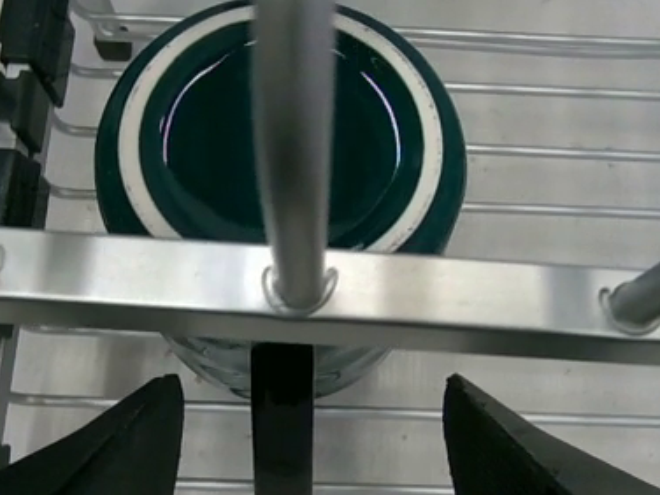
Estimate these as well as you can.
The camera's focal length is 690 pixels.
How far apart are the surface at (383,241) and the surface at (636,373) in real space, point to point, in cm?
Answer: about 17.2cm
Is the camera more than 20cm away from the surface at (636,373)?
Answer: yes
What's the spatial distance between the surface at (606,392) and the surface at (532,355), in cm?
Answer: about 22.2cm
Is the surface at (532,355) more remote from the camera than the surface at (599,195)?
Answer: no
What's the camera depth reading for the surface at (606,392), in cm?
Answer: about 26.2cm
